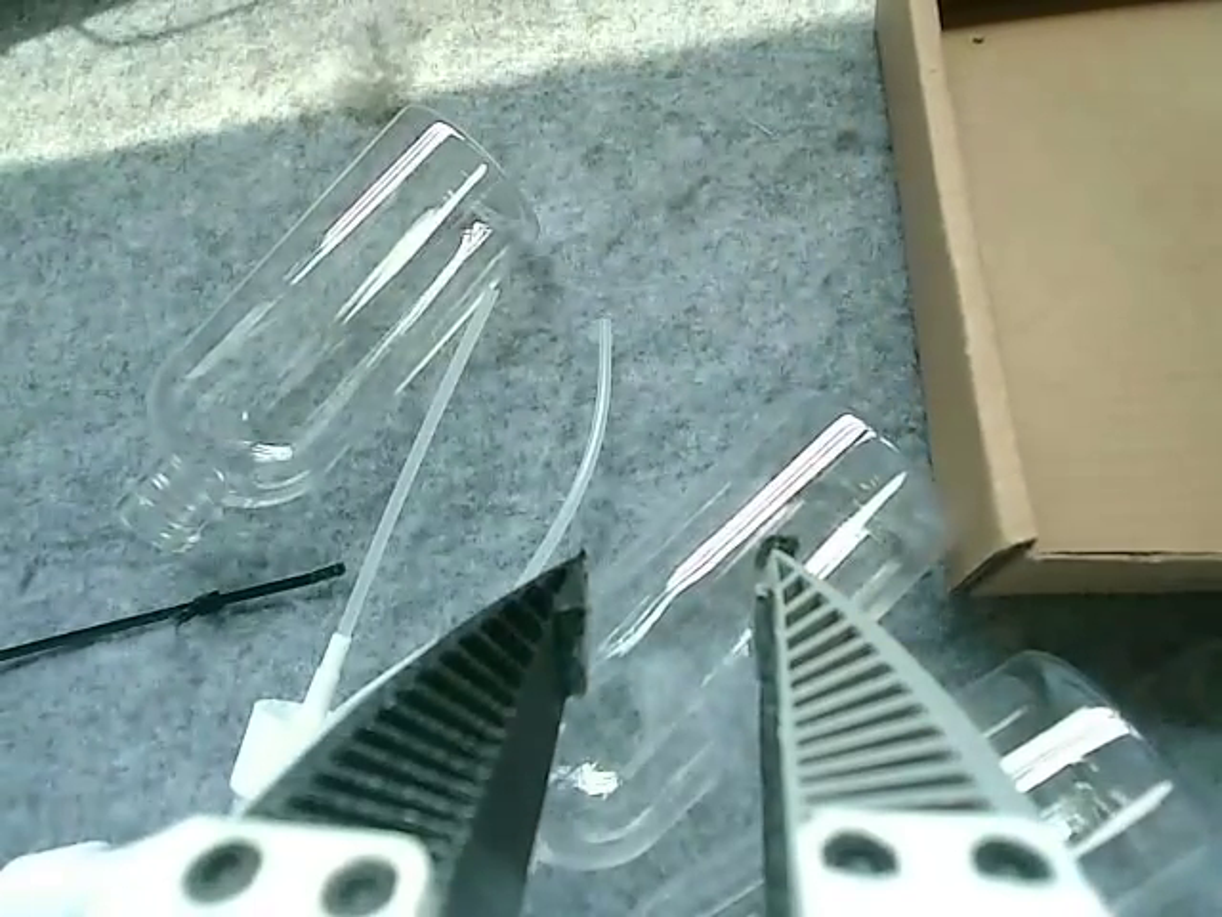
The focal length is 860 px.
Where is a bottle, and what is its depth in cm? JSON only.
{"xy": [302, 362], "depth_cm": 21.8}
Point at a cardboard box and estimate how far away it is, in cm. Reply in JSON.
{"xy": [1058, 125], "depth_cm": 20.0}
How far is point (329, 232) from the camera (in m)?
0.230
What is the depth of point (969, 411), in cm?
14.8
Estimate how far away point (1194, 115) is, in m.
0.196
